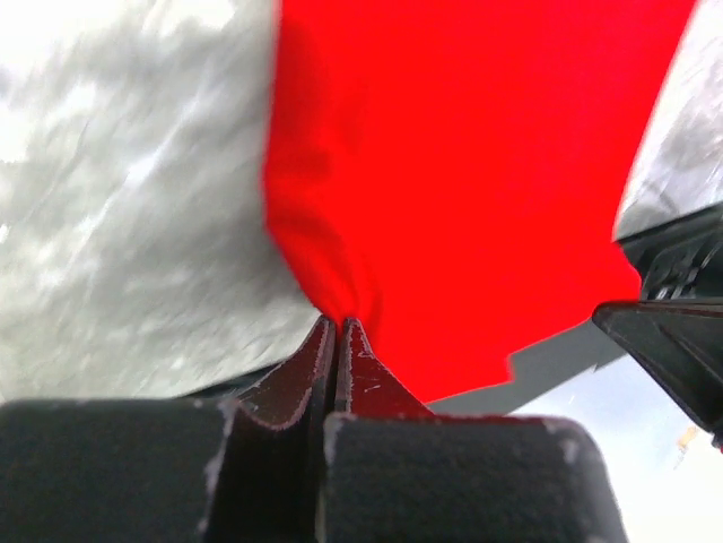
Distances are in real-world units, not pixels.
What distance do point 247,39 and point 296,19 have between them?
1.7cm

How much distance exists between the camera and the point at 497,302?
25.1 centimetres

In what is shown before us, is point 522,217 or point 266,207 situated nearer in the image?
point 266,207

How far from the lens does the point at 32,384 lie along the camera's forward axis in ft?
0.481

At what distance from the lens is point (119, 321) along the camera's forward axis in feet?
0.502

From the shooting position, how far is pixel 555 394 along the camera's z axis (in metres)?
0.364

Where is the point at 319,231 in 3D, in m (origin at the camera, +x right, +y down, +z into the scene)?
(-0.015, -0.016, 0.167)

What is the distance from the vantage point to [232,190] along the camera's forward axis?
15.3 cm

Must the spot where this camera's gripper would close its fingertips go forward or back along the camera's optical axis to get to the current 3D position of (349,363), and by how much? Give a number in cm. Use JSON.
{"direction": "back", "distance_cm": 4.9}

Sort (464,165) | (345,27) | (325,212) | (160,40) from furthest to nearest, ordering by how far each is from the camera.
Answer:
(464,165), (325,212), (345,27), (160,40)

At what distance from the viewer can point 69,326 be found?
145mm

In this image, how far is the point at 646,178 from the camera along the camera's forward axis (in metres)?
0.292

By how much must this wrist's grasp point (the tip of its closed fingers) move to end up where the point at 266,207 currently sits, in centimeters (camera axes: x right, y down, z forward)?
(-2.9, -4.2, 1.3)

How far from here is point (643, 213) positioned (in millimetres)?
311

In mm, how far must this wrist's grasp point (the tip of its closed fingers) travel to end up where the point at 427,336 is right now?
93

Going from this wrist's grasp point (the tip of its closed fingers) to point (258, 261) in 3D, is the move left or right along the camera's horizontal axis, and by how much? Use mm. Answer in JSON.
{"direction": "left", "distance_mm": 33}

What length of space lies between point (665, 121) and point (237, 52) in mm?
271

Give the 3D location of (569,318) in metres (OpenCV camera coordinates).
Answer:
(0.136, 0.028, 0.284)

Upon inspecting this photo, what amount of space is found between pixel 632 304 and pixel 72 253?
0.274 metres

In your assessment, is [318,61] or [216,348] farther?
[216,348]

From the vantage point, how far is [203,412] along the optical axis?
0.111ft

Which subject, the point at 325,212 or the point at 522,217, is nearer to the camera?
the point at 325,212

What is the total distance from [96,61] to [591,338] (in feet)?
1.182

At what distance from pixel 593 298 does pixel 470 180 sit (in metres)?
0.141

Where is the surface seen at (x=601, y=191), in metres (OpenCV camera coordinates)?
(0.147, -0.050, 0.267)

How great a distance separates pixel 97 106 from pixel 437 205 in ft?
0.448

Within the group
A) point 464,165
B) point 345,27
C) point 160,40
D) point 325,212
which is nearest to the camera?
point 160,40
